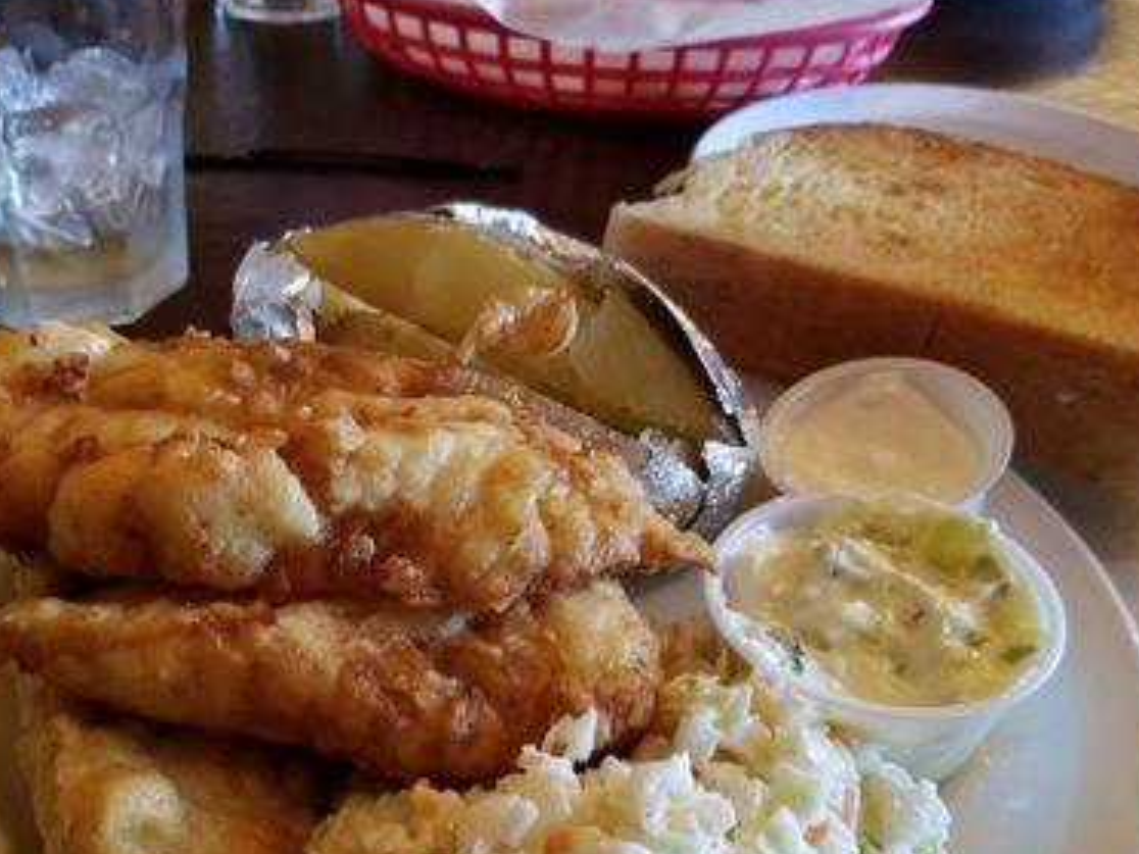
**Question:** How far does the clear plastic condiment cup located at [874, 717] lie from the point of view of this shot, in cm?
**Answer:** 41.2 cm, roughly.

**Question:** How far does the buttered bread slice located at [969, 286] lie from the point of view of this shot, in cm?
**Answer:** 52.4 cm, roughly.

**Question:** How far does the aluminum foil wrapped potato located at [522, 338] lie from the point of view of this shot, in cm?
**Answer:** 46.7 cm, roughly.

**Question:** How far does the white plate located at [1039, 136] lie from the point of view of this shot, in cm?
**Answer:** 60.3 cm, roughly.

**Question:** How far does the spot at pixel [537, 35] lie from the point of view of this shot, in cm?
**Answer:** 59.8 cm, roughly.

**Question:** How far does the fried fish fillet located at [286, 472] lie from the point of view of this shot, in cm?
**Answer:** 39.6 cm, roughly.

